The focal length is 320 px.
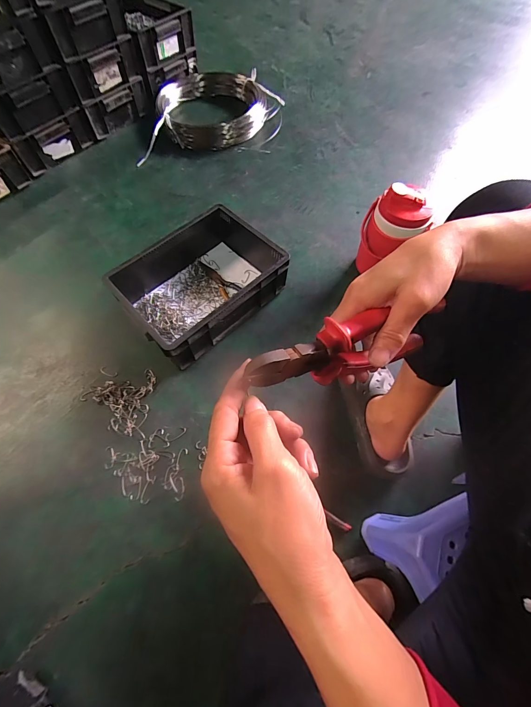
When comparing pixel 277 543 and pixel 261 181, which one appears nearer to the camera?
pixel 277 543

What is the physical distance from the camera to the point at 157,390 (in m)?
0.66

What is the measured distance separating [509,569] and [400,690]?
0.835ft

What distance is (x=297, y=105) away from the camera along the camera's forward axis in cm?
111.5

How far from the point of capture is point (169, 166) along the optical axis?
99.4 centimetres

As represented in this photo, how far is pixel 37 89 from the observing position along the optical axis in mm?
829

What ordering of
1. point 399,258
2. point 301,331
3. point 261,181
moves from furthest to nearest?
point 261,181 > point 301,331 > point 399,258

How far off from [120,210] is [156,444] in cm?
70.6

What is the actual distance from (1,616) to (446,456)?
0.79 meters

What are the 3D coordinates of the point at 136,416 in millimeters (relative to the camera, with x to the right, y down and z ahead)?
(-262, 125, 639)

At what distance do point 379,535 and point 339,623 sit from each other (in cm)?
41.4

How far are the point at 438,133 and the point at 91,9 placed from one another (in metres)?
1.14

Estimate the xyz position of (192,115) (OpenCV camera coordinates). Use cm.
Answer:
(-27.5, -89.9, 112.9)

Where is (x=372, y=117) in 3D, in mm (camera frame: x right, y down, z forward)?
(387, -866, 1120)

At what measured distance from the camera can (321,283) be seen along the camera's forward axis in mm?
792

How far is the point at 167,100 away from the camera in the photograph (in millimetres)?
1031

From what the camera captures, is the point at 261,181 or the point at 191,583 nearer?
the point at 191,583

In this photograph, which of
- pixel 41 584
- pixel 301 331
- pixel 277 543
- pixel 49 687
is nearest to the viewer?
pixel 277 543

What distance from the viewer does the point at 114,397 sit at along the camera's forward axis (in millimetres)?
651

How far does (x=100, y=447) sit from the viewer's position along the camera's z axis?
61.5 centimetres

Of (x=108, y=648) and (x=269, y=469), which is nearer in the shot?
(x=269, y=469)

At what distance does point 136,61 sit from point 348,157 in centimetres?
77.8

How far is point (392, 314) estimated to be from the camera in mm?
232
